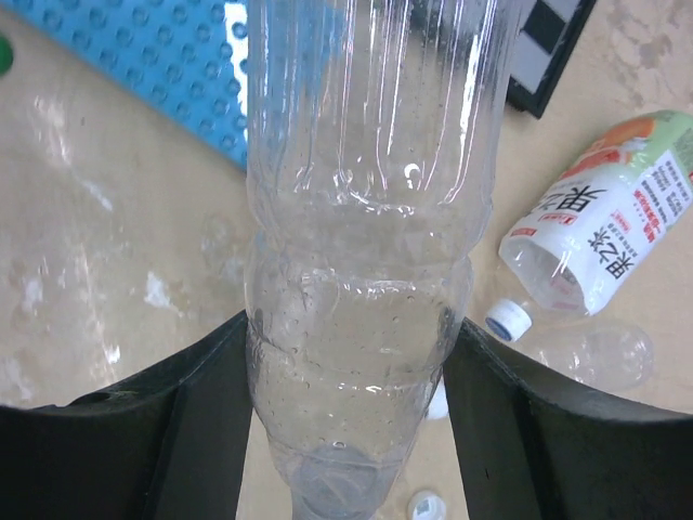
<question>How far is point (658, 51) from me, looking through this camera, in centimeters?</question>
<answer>Around 41.7 centimeters</answer>
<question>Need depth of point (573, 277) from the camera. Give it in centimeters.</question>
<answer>Around 30.4 centimeters</answer>
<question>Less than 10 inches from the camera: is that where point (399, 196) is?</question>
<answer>Yes</answer>
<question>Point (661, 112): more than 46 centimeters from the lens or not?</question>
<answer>No</answer>
